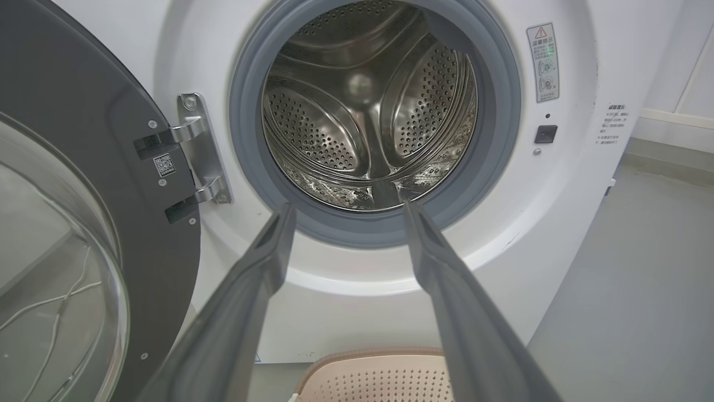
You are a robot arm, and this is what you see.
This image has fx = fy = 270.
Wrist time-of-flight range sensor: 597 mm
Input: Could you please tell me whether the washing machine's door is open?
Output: Yes, the washing machine's door is open.
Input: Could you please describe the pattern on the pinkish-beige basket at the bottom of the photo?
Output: The basket has a pattern of small holes arranged in rows.
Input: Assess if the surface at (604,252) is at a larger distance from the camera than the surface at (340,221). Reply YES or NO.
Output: YES
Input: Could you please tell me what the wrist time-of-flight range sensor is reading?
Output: The wrist time-of-flight range sensor is reading 597 mm.
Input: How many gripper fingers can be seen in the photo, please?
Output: Two gripper fingers can be seen.
